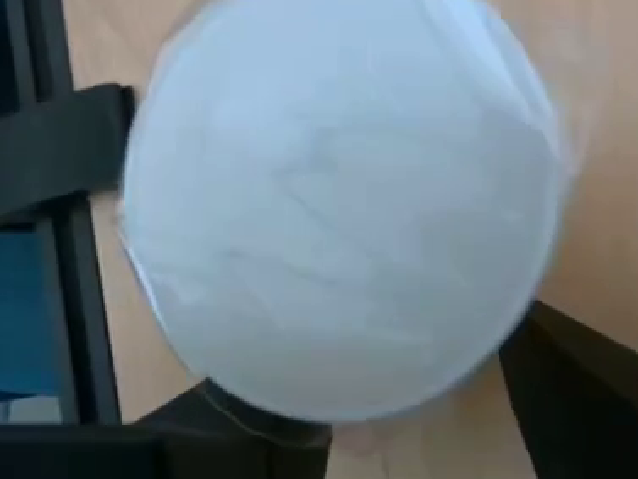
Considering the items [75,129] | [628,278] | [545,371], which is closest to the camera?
[545,371]

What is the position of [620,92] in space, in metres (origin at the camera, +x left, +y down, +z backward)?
(-0.060, -0.029, -0.103)

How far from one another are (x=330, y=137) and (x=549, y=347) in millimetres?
49

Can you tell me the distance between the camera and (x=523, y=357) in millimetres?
91

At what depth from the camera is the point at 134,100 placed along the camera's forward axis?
5.77 inches

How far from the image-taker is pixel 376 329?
58 mm

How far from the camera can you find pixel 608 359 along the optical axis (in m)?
0.072

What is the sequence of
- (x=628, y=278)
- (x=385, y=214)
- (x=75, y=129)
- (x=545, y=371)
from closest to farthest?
(x=385, y=214)
(x=545, y=371)
(x=628, y=278)
(x=75, y=129)

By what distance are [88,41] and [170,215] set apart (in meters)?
0.115

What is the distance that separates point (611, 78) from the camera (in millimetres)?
104

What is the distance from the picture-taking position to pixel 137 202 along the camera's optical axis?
0.063m

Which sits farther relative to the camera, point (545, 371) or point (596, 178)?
point (596, 178)

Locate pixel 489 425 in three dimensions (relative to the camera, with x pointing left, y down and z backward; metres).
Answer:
(-0.036, 0.039, -0.114)

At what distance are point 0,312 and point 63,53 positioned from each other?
0.330 meters

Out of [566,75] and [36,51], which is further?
[36,51]

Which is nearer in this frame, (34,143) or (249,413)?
(249,413)

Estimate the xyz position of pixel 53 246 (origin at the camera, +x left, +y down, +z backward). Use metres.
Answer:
(0.070, 0.002, -0.152)

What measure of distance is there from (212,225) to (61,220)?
108 mm

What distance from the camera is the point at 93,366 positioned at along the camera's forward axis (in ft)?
0.498

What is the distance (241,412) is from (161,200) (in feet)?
0.082

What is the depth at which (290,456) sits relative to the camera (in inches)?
2.68

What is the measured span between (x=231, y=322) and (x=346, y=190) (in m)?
0.019

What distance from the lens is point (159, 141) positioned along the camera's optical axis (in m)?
0.062
